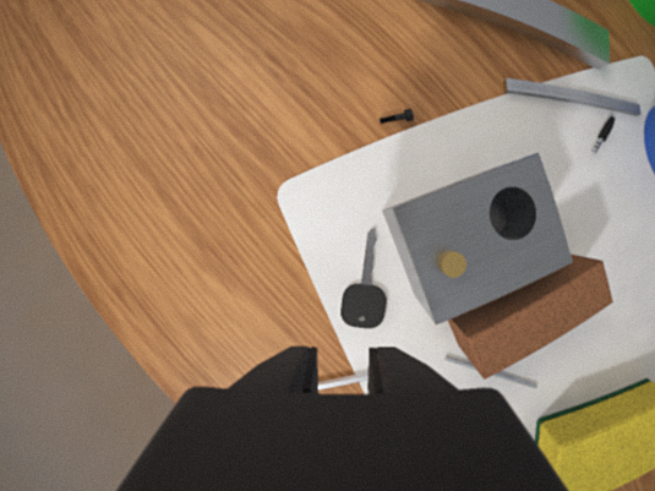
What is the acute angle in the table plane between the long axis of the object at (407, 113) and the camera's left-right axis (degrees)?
14°
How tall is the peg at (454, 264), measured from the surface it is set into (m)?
0.007 metres
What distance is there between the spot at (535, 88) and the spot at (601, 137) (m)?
0.059 metres
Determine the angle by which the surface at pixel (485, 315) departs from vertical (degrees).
0°
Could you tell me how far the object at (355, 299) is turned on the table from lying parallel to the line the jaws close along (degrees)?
83°
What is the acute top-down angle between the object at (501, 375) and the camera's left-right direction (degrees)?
21°
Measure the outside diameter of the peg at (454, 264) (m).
0.010 metres
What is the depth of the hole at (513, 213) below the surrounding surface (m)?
0.032 metres
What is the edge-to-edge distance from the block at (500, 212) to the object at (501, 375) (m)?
0.044 metres
